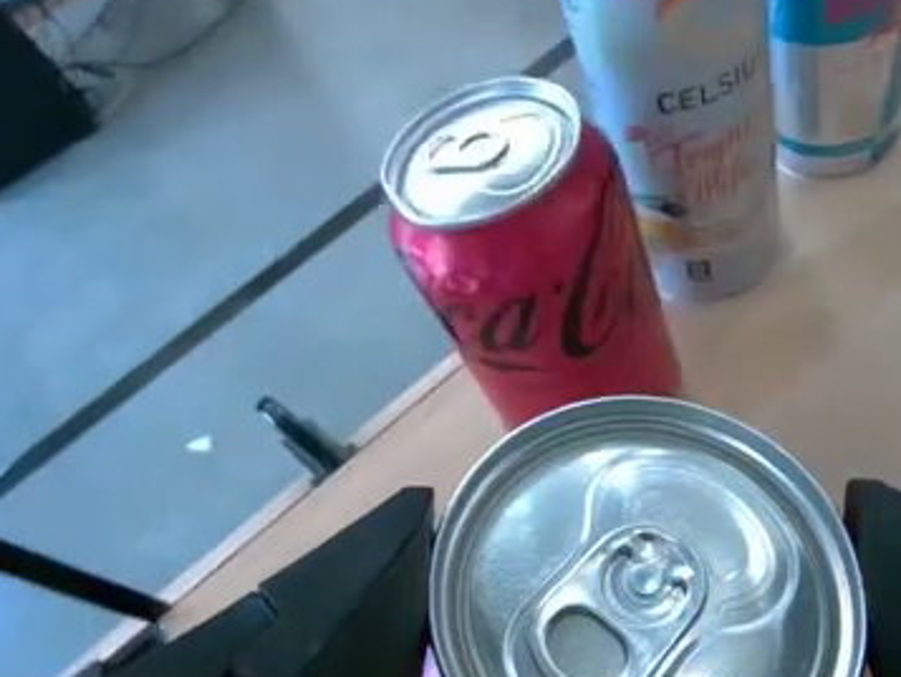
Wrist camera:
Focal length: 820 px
If the image were rotated 180 degrees, which side of the blue can at x=839, y=36 would the pale tall can at x=675, y=97 be on, right or left? right
Which side of the pale tall can at x=675, y=97, right or left in the camera view, faces away from the blue can at x=839, y=36? left
